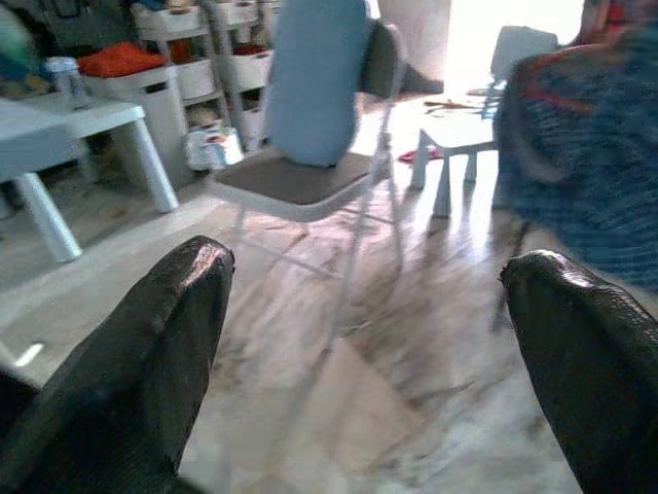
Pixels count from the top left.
(1) What depth would a depth sensor at the camera report for the spot at (542, 100)? (Unit: centimeters)
Solution: Approximately 51.7cm.
(2) State how much farther from the camera the spot at (276, 184) is than the spot at (303, 473). (Unit: centimeters)
Solution: Approximately 14.4cm.
(3) As seen in the photo, which lies farther from the camera: the spot at (353, 18) or the spot at (56, 140)?
Solution: The spot at (353, 18).
(4) How much distance separates the camera from the spot at (621, 327)? (Unit: centimeters)
Solution: Approximately 6.6cm.
(5) Depth of the spot at (571, 357) from the viewer? (Unit: centimeters)
Solution: Approximately 7.6cm.
(6) How far apart, point to point, are the spot at (353, 18) and the spot at (56, 140)? (Unit: centimeters)
Solution: Approximately 69.9cm.
